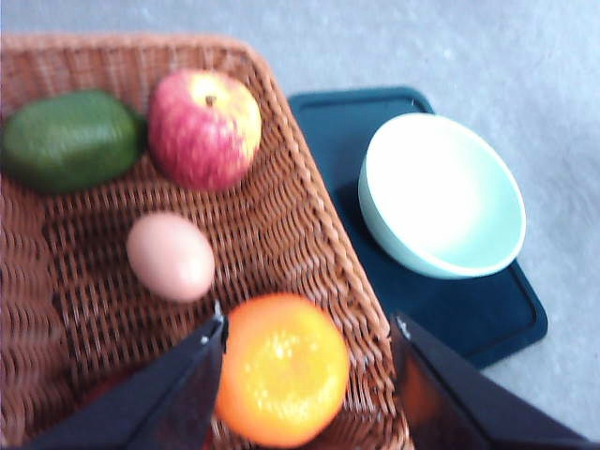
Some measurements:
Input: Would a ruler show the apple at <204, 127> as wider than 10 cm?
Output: no
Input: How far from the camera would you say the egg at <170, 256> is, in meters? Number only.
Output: 0.239
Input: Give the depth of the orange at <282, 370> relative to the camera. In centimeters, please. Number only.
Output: 21.3
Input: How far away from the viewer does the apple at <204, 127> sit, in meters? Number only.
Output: 0.249
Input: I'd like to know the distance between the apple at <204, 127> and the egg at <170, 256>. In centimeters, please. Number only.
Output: 7.7
